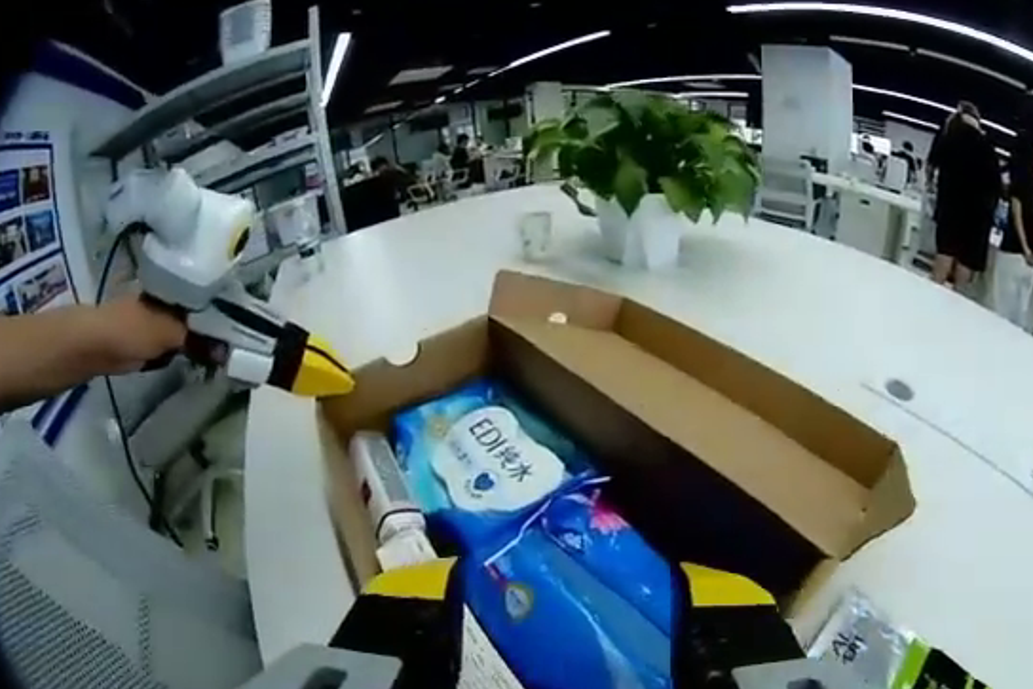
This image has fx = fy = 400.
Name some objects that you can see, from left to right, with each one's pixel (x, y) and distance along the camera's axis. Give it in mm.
1. white bottle: [382, 483]; 237 mm
2. gray mesh chair: [422, 194]; 4608 mm
3. blue wet wipes package: [475, 460]; 269 mm
4. white cup: [534, 228]; 689 mm
5. blue wet wipes package: [578, 519]; 207 mm
6. green potted plant: [637, 162]; 501 mm
7. gray mesh chair: [785, 196]; 2537 mm

